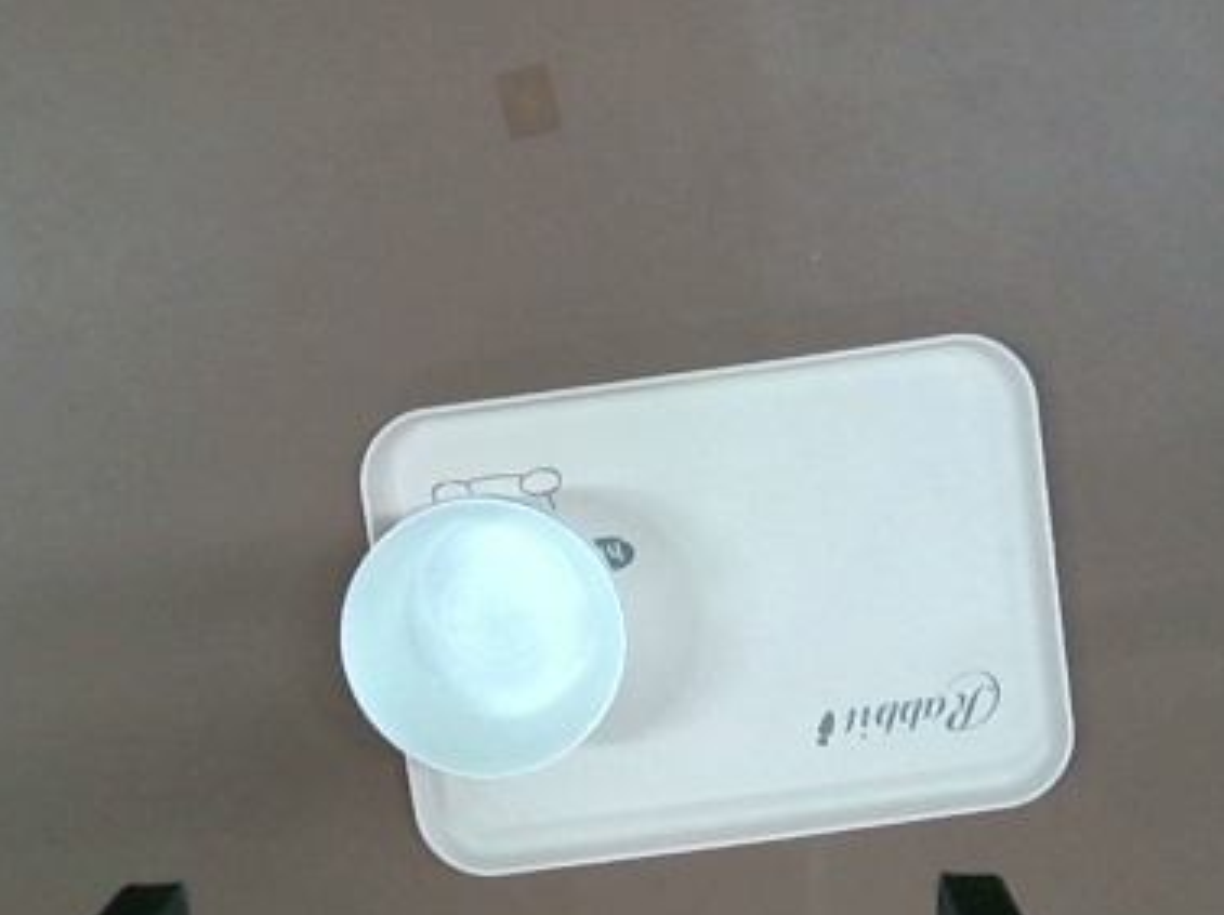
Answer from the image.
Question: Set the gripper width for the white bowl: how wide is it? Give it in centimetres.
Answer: ~12.1cm.

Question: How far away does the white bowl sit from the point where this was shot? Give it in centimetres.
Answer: ~56.4cm.

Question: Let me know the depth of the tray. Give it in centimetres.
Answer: ~57.6cm.

